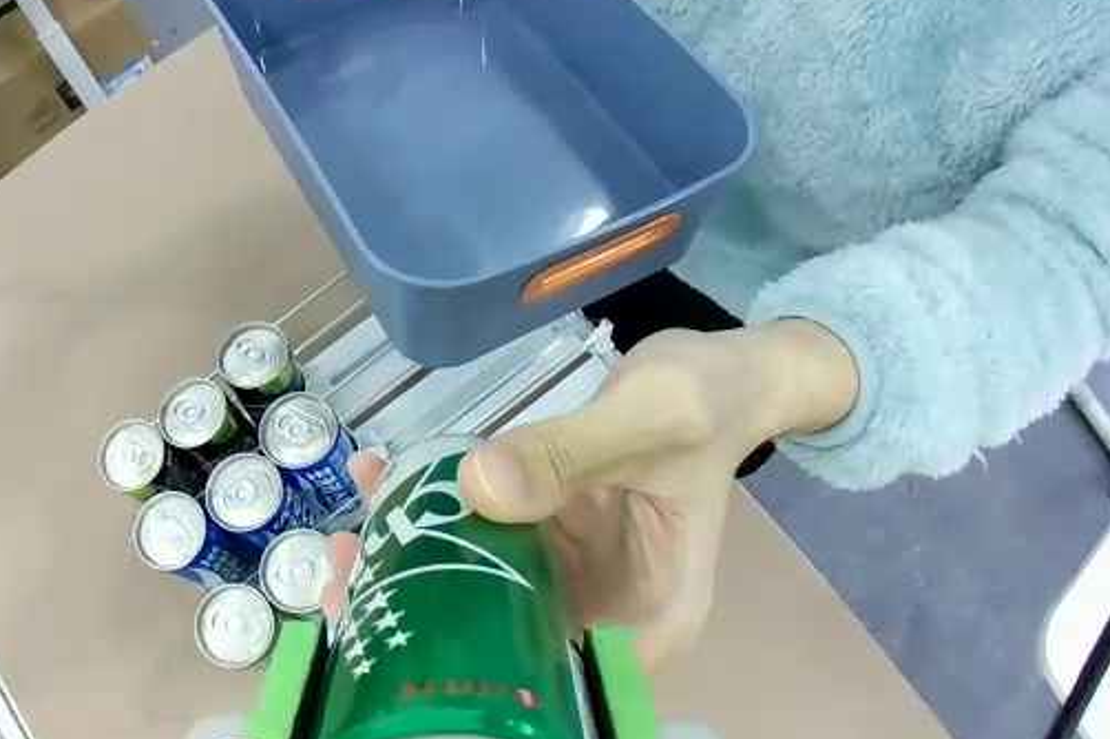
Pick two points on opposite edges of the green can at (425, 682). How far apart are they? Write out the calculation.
Physical size ≈ 4.1 cm
Edges: (323, 682), (582, 682)
Size in pixels = 582 - 323 = 259 px
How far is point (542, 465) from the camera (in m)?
0.182
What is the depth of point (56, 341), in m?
0.716
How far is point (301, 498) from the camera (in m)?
0.545
